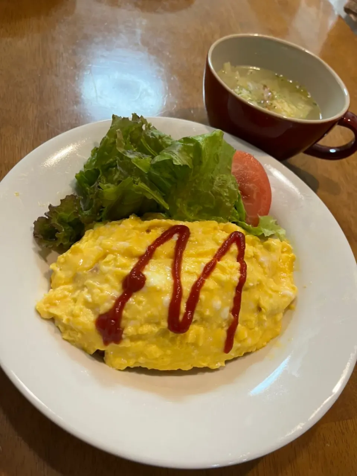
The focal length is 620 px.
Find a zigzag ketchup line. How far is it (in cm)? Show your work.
Position in the image: (174, 307)
Endpoints: (95, 321), (243, 257)
Size in pixels = sqrt((243 - 95)**2 + (321 - 257)**2) = 161 px
Actual size ~ 10.3 cm
Depth = focal length * actual size / size in pixels = 620 * 10.3 / 161 = 39.7 cm
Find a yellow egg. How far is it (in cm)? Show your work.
Position in the image: (150, 304)
Endpoints: (45, 294), (295, 294)
Size in pixels = 295 - 45 = 250 px
Actual size ~ 16.4 cm
Depth = focal length * actual size / size in pixels = 620 * 16.4 / 250 = 40.7 cm
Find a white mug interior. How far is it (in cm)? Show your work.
Position in the image: (285, 66)
Endpoints: (217, 40), (349, 96)
Size in pixels = sqrt((349 - 217)**2 + (96 - 40)**2) = 143 px
Actual size ~ 12.3 cm
Depth = focal length * actual size / size in pixels = 620 * 12.3 / 143 = 53.3 cm
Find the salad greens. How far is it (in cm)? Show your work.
Position in the image: (150, 184)
Endpoints: (37, 218), (232, 174)
Size in pixels = sqrt((232 - 37)**2 + (218 - 174)**2) = 200 px
Actual size ~ 14.0 cm
Depth = focal length * actual size / size in pixels = 620 * 14.0 / 200 = 43.4 cm
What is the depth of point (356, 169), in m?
0.58
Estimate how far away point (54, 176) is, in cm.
43.7
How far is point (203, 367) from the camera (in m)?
0.41
